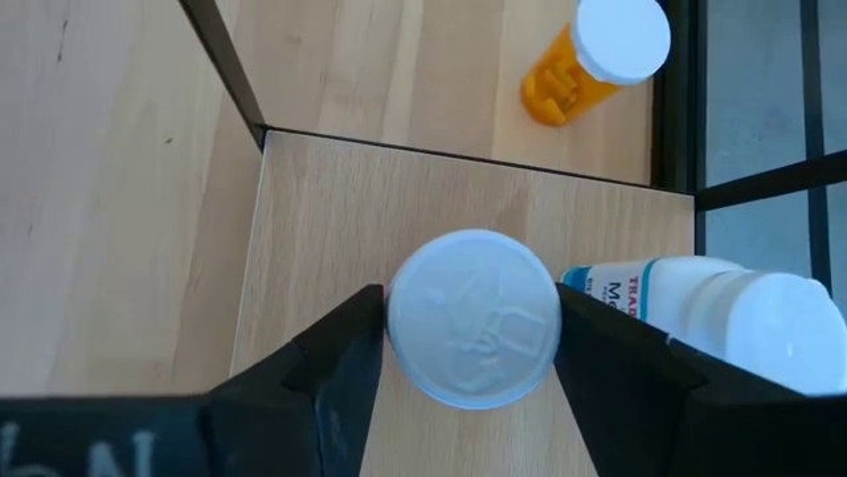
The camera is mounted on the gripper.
Expressed in the hand's own frame, the displacement to the orange bottle at 597,60 is 2.5 inches right, 2.5 inches up and 3.9 inches forward.
The picture puts the blue label at 642,290 at a depth of 5.1 inches.
